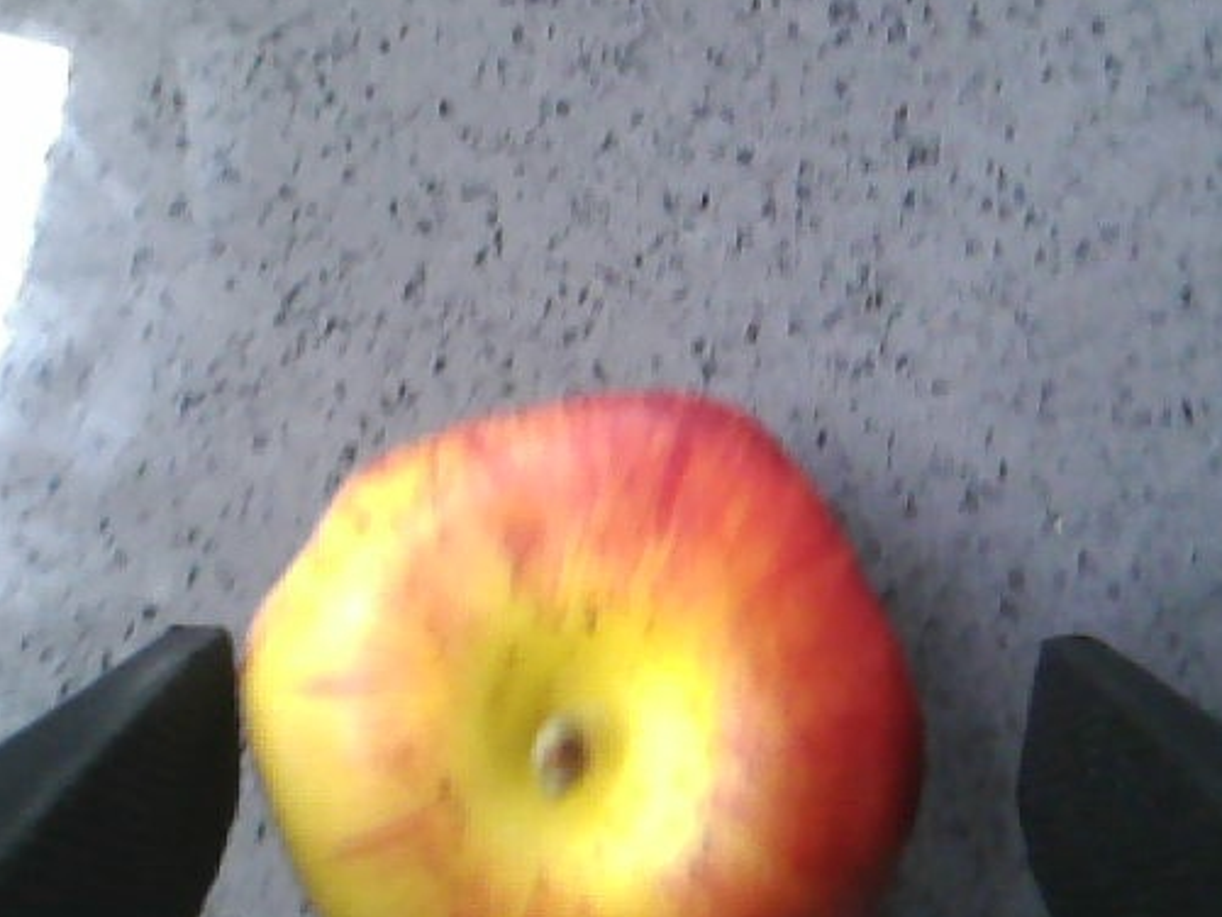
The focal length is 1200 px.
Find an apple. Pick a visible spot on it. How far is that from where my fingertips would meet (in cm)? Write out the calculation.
Where the fingertips would meet: pixel (644, 715), depth ≈ 12.0 cm
Apple: pixel (581, 706), depth ≈ 12.0 cm
Forward = object depth − fingertip depth = 12.0 − 12.0 = 0.0 cm
Right of the fingertips ≈ -0.6 cm
Down from the fingertips ≈ -0.1 cm
Distance = √(forward² + right² + down²) = √(0.0² + (-0.6)² + (-0.1)²) = 0.6 cm
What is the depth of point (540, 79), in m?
0.195
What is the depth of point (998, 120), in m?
0.202
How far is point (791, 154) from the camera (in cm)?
19.7
